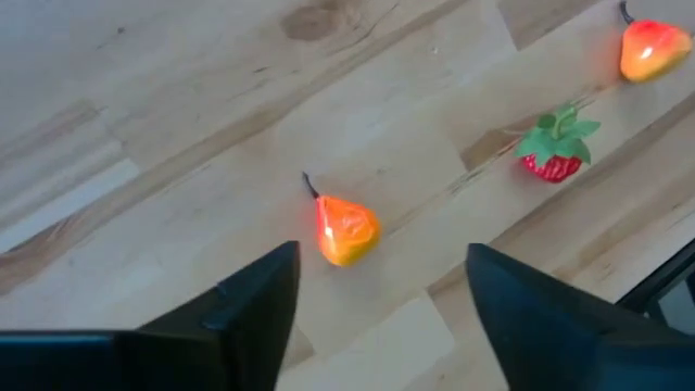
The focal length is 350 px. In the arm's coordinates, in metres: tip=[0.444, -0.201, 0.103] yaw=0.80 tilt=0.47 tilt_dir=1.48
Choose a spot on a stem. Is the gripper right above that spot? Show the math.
Stem: at (311, 188)
Going straight down, the gripper lands at: (325, 232)
Gap right in the image: about 0.000 m
Gap up in the image: about 0.020 m
Image right, in the arm's axes = (cos(yaw), sin(yaw)) = (cos(0.80), sin(0.80)) = (0.697, 0.717)
Image up, in the arm's axes = (-sin(yaw), cos(yaw)) = (-0.717, 0.697)
Move = gap right * image right + gap up * image up = 0.000 * (0.697, 0.717) + 0.020 * (-0.717, 0.697) = (-0.014, 0.014) m
Target = tip + move = (0.444, -0.201) + (-0.014, 0.014) = (0.430, -0.187) m
Distance to move = sqrt((-0.014)^2 + 0.014^2) = 0.01980 m
Lined up (within 0.02 m)? 0.01980 < 0.02, so yes
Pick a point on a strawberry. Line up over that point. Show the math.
Strawberry: at (554, 152)
Going straight down, the gripper lands at: (325, 232)
Gap right in the image: about 0.124 m
Gap up in the image: about 0.038 m
Image right, in the arm's axes = (cos(yaw), sin(yaw)) = (cos(0.80), sin(0.80)) = (0.697, 0.717)
Image up, in the arm's axes = (-sin(yaw), cos(yaw)) = (-0.717, 0.697)
Move = gap right * image right + gap up * image up = 0.124 * (0.697, 0.717) + 0.038 * (-0.717, 0.697) = (0.059, 0.115) m
Target = tip + move = (0.444, -0.201) + (0.059, 0.115) = (0.503, -0.086) m
Distance to move = sqrt(0.059^2 + 0.115^2) = 0.129 m
Lined up before moving (within 0.02 m)? 0.129 >= 0.02, so no
